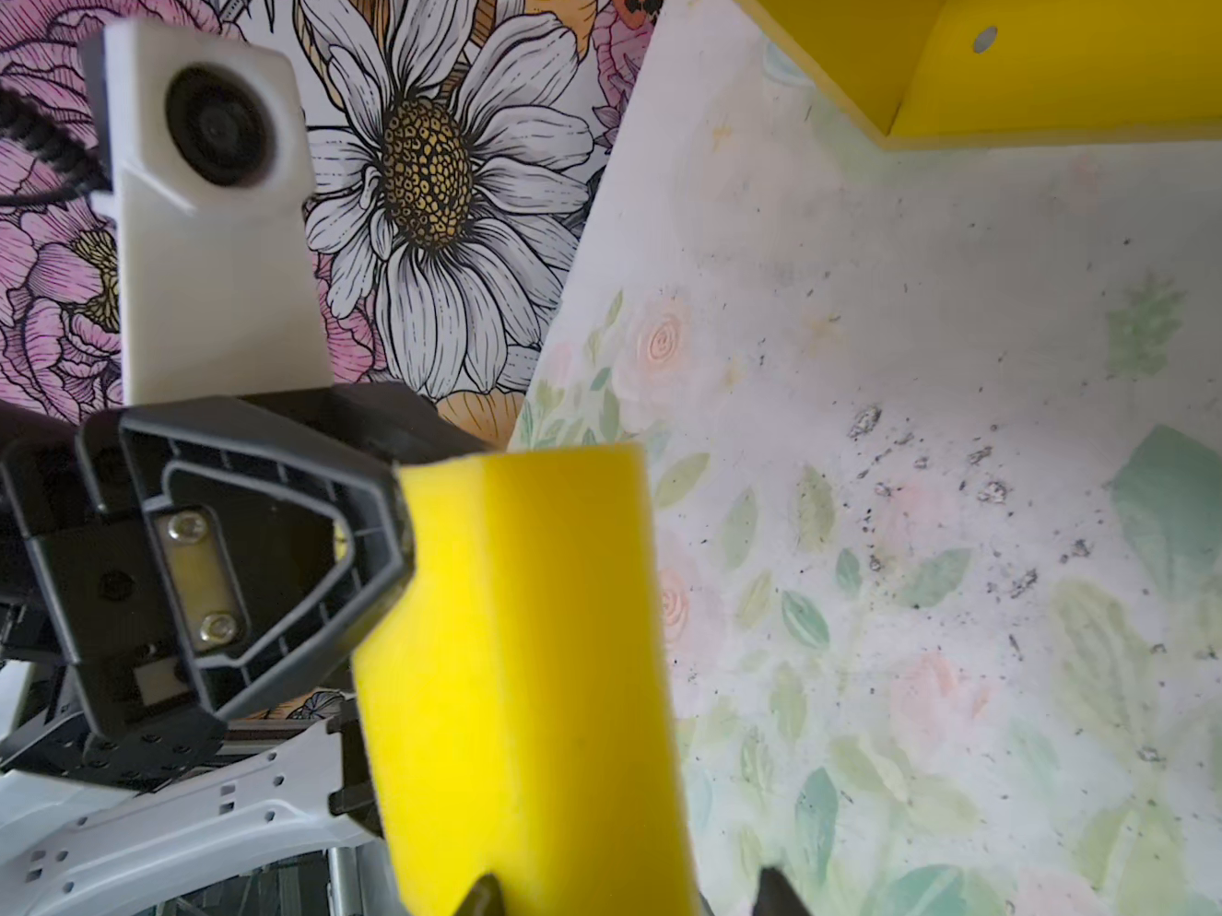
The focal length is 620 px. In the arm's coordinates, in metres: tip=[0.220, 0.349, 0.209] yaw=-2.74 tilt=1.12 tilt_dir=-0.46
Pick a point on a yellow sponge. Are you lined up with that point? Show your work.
Yellow sponge: at (518, 728)
Where the gripper would land if lowered straight down: (1085, 815)
Gap right in the image: about 0.007 m (measured in the arm's xy plane; from this camera angle, the point appears left of the landing spot)
Gap up in the image: about 0.024 m
Image right, in the arm's axes = (cos(yaw), sin(yaw)) = (cos(-2.74), sin(-2.74)) = (-0.920, -0.391)
Image up, in the arm's axes = (-sin(yaw), cos(yaw)) = (0.391, -0.920)
Move = gap right * image right + gap up * image up = 0.007 * (-0.920, -0.391) + 0.024 * (0.391, -0.920) = (0.003, -0.025) m
New position = tip + move = (0.220, 0.349) + (0.003, -0.025) = (0.223, 0.324) m
Length of the move = sqrt(0.003^2 + (-0.025)^2) = 0.025 m
Lined up (within 0.02 m)? 0.025 >= 0.02, so no
